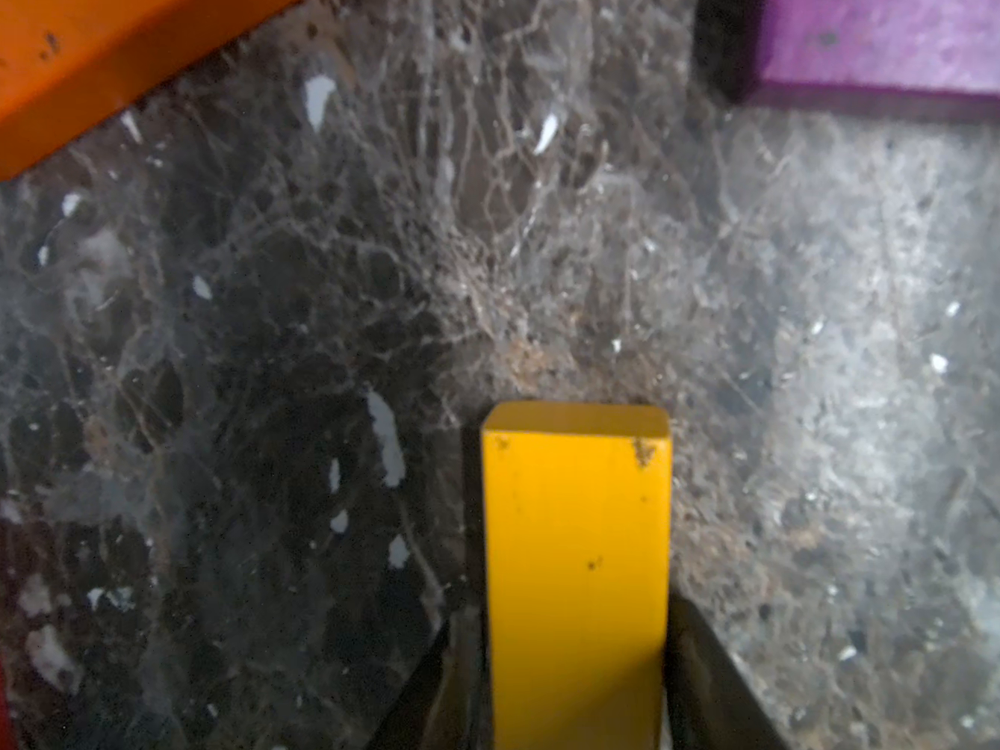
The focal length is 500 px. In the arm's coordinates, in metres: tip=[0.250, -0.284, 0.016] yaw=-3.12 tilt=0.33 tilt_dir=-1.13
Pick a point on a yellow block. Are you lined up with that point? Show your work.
Yellow block: pixel (573, 563)
Spot straight below the gripper: (565, 623)
Error right in the image: about 0.003 m
Error up in the image: about 0.020 m
Image right, in the arm's axes = (cos(yaw), sin(yaw)) = (cos(-3.12), sin(-3.12)) = (-1.000, -0.022)
Image up, in the arm's axes = (-sin(yaw), cos(yaw)) = (0.022, -1.000)
Move = error right * image right + error up * image up = 0.003 * (-1.000, -0.022) + 0.020 * (0.022, -1.000) = (-0.003, -0.020) m
Goal = tip + move = (0.250, -0.284) + (-0.003, -0.020) = (0.247, -0.304) m
Length of the move = sqrt((-0.003)^2 + (-0.020)^2) = 0.02022 m
Lined up (within 0.02 m)? 0.02022 >= 0.02, so no
